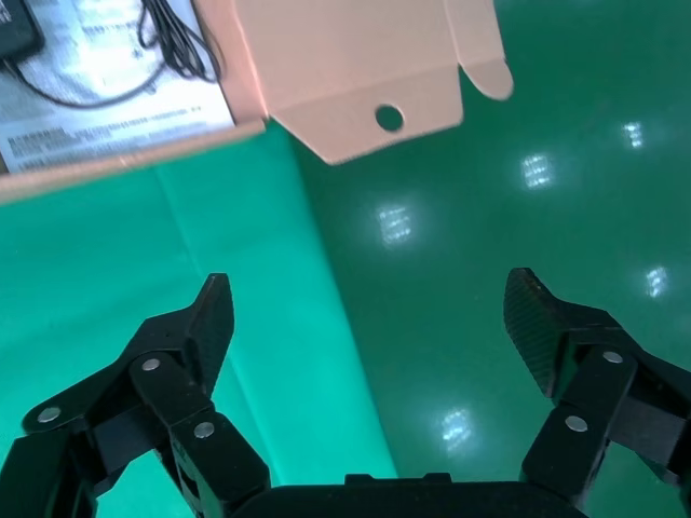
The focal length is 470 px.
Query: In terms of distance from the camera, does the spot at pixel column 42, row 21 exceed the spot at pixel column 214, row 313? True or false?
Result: true
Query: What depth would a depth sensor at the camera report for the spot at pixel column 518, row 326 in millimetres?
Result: Depth: 146 millimeters.
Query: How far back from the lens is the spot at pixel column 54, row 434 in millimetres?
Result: The spot at pixel column 54, row 434 sits about 85 millimeters away.
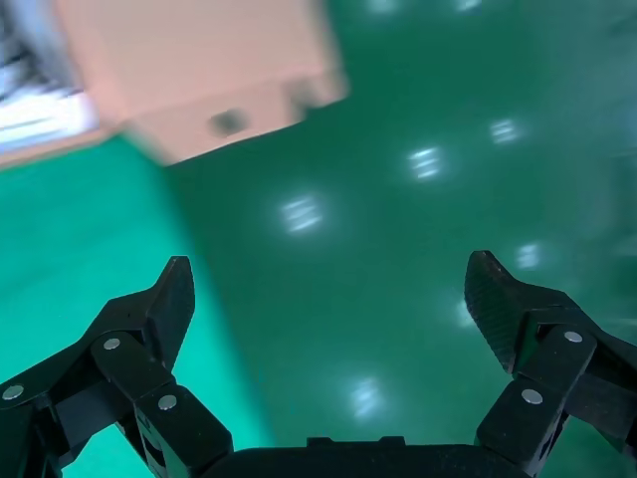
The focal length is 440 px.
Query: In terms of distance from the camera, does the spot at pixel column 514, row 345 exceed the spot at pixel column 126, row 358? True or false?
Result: true
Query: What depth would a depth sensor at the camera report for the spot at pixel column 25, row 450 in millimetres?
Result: Depth: 72 millimeters.
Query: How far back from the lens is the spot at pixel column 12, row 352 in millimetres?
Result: The spot at pixel column 12, row 352 sits about 341 millimeters away.
